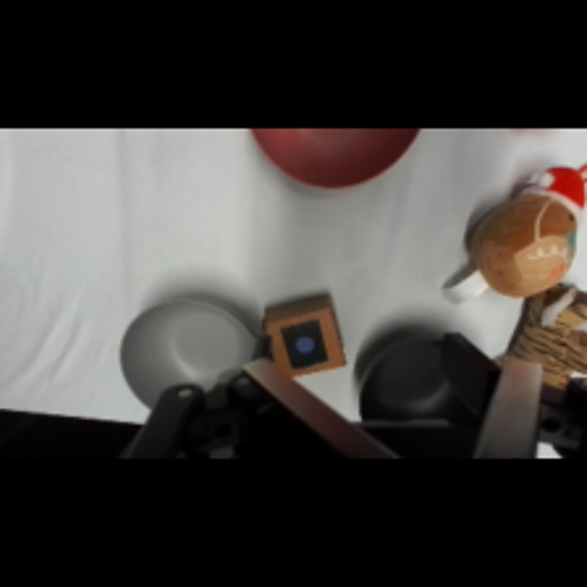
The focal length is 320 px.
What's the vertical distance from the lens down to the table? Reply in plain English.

The camera is at 38.9 cm.

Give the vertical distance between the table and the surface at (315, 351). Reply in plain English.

It's 3.9 cm up.

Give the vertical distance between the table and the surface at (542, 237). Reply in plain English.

Its height is 7.7 cm.

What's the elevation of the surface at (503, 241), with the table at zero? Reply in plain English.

Its height is 6.5 cm.

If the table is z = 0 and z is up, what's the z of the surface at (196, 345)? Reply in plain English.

It's 0.0 cm up.

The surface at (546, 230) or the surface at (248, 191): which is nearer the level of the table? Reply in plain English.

It's the surface at (248, 191).

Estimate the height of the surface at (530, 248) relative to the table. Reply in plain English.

It's 7.7 cm up.

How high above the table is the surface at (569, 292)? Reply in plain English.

It's 4.1 cm up.

